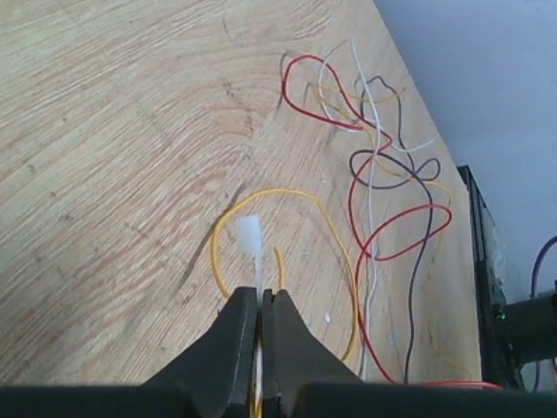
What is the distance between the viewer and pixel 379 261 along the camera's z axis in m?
0.371

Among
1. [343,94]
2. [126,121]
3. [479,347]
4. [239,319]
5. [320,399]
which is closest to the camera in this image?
[320,399]

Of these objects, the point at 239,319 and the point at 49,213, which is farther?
the point at 49,213

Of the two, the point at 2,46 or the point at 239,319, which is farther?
the point at 2,46

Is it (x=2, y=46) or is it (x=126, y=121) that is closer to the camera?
(x=2, y=46)

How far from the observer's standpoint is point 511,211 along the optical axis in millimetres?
859

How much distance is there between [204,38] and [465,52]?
1.860 ft

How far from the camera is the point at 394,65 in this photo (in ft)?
2.097

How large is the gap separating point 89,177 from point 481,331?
1.573 feet

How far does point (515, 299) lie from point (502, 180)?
0.186 m

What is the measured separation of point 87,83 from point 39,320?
0.286ft

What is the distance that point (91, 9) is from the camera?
205 millimetres

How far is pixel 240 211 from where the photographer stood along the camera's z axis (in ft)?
0.796

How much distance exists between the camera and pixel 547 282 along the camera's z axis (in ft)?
2.955

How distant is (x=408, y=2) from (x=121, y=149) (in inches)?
24.89

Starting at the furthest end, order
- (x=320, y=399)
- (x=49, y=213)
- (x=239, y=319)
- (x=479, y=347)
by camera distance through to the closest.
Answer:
(x=479, y=347)
(x=49, y=213)
(x=239, y=319)
(x=320, y=399)

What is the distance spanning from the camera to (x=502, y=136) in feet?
2.617

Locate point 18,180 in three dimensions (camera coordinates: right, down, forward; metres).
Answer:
(-0.072, -0.008, 0.149)

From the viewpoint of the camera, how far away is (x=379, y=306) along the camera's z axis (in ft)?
1.125

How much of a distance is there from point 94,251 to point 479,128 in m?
0.732

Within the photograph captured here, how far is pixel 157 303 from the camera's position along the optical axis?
0.177 meters

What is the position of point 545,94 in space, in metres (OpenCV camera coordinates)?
(0.357, -0.152, 0.755)

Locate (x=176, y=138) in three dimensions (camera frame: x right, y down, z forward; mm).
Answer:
(-41, -28, 221)
